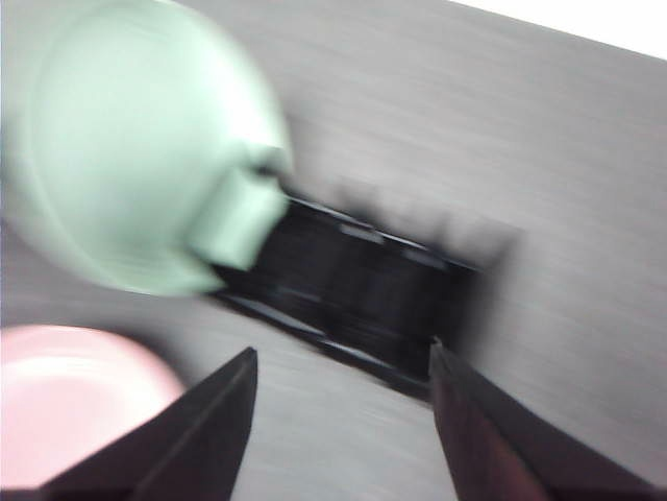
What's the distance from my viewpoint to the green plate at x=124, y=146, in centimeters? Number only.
33.2
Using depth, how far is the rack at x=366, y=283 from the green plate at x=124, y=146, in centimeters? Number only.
20.1
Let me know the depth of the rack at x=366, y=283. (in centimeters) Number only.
36.5
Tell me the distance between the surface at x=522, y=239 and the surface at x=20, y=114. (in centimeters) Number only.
36.7
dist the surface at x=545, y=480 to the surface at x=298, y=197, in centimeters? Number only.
35.4
